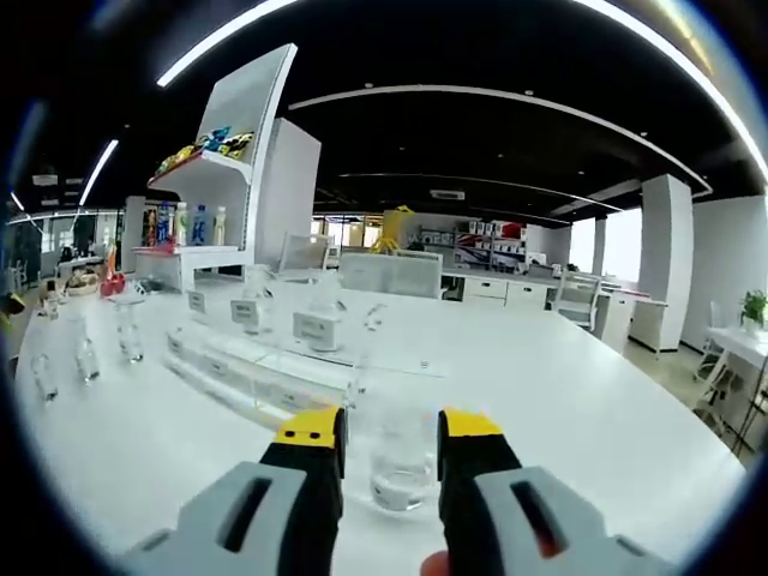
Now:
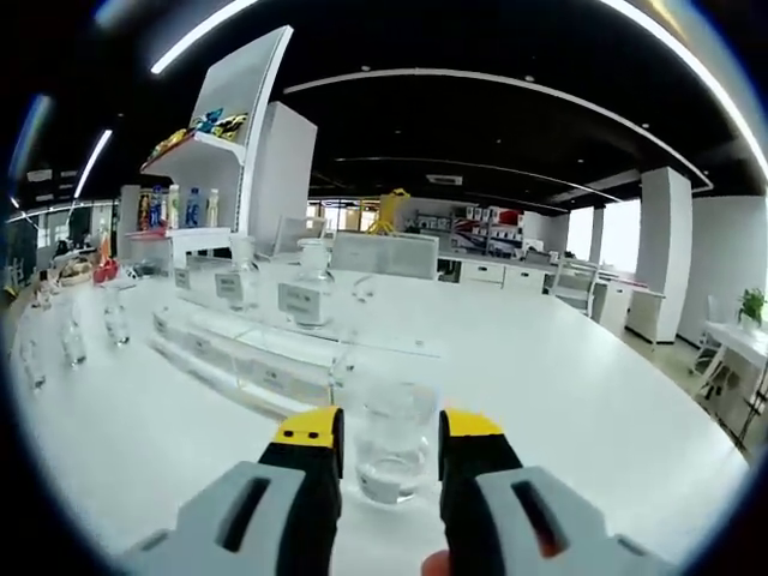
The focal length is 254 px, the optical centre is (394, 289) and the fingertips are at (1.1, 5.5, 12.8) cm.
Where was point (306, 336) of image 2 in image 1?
[321, 361]
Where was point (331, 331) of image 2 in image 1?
[345, 356]
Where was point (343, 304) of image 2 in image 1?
[354, 330]
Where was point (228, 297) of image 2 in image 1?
[244, 322]
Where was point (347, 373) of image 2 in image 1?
[359, 395]
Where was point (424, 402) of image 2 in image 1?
[431, 420]
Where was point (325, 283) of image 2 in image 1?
[337, 311]
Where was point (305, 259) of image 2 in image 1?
[318, 290]
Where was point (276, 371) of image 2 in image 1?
[294, 394]
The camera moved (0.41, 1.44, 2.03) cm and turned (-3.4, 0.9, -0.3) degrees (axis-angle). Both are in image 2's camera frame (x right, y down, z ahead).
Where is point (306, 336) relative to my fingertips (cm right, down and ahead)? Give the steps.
Match in image 1: (321, 361)
Lens distortion: small
With the camera's turn undone = (321, 361) rotated by (3.4, -0.9, 0.3) degrees = (317, 345)
Disparity in x = 317 - 306 = 11 px
Pixels from centre = 317 - 394 = -77 px
Depth = (focal length * move right - pixels from centre * move ahead) / disparity = (254 * 0.41 - (-77) * 2.03) / 11 = (104.14 - (-156.31)) / 11 = 260.45 / 11 = 23.7 cm
Right of the camera ≈ -8.7 cm
Down from the camera ≈ 4.7 cm
Offset = (right, down, depth) - fingertips = (-8.7, 4.7, 23.7) - (1.1, 5.5, 12.8) = (-9.8, -0.8, 10.9) cm
Would the fingertips close on that exact spot? no
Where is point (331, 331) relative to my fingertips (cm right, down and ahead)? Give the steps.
Match in image 1: (345, 356)
Lens distortion: too large to triangulate
Depth ≈ 23.9 cm
Right of the camera ≈ -6.1 cm
Down from the camera ≈ 4.1 cm
Offset = (right, down, depth) - fingertips = (-6.1, 4.1, 23.9) - (1.1, 5.5, 12.8) = (-7.2, -1.4, 11.1) cm
Would the fingertips close on that exact spot? no
